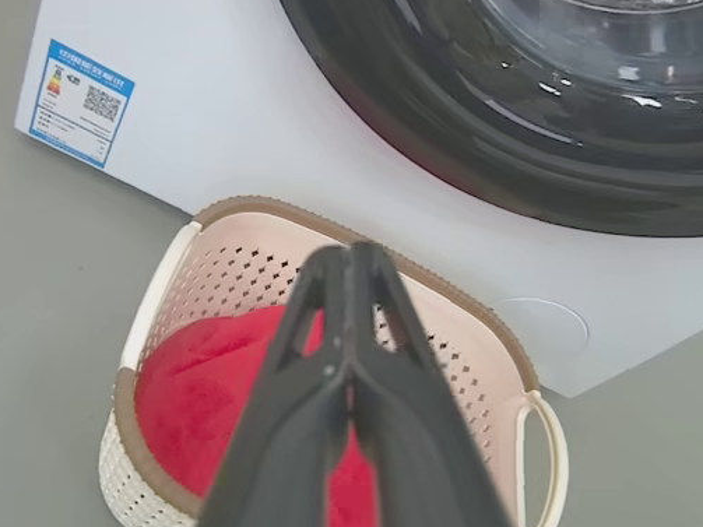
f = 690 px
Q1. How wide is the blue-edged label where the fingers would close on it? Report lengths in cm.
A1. Roughly 7.5 cm.

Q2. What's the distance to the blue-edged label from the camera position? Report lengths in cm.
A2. Roughly 58.4 cm.

